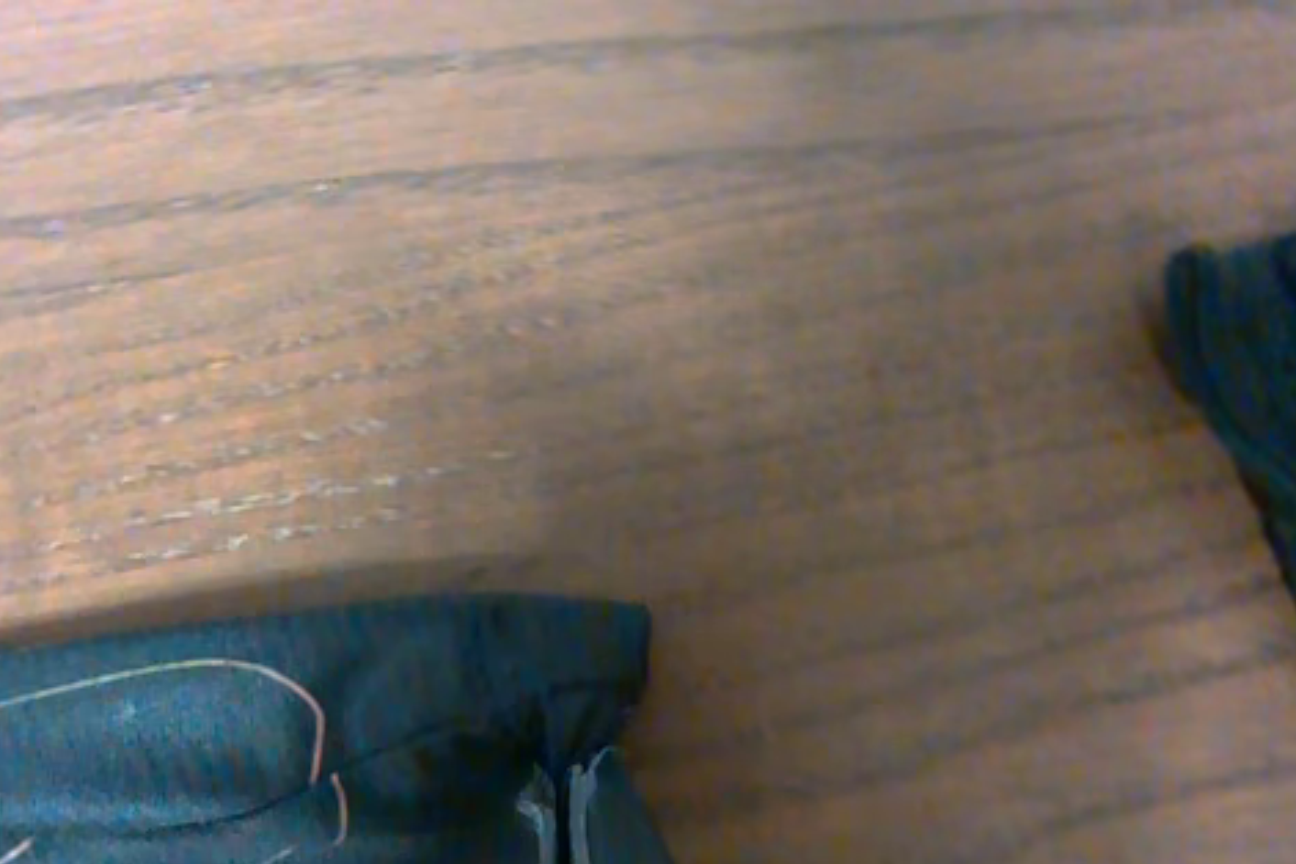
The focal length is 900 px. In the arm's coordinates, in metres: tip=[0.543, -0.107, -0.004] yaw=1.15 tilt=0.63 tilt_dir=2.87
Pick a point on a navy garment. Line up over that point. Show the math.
Navy garment: at (304, 799)
Going straight down, the gripper lands at: (561, 808)
Gap right in the image ≈ -0.029 m
Gap up in the image ≈ 0.000 m
Image right, in the arm's axes = (cos(yaw), sin(yaw)) = (cos(1.15), sin(1.15)) = (0.408, 0.913)
Image up, in the arm's axes = (-sin(yaw), cos(yaw)) = (-0.913, 0.408)
Move = gap right × image right + gap up × image up = -0.029 × (0.408, 0.913) + 0.000 × (-0.913, 0.408) = (-0.012, -0.026) m
Target = tip + move = (0.543, -0.107) + (-0.012, -0.026) = (0.531, -0.133) m
Distance to move = √((-0.012)² + (-0.026)²) = 0.029 m
Lined up before moving (within 0.02 m)? 0.029 ≥ 0.02, so no
